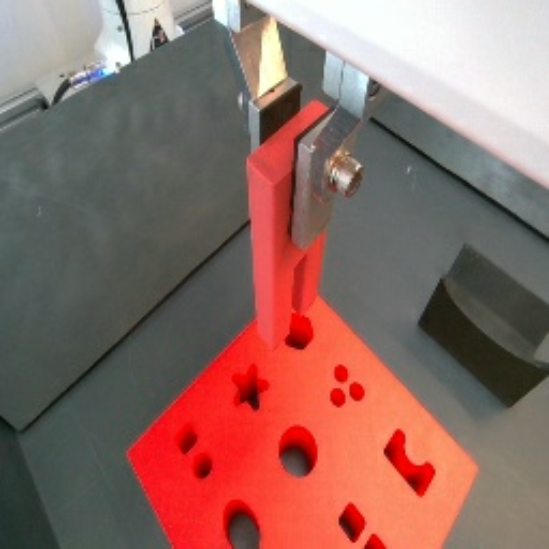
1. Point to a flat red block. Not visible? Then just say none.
x=236, y=440
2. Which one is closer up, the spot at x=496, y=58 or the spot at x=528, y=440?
The spot at x=496, y=58.
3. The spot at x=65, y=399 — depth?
0.381 m.
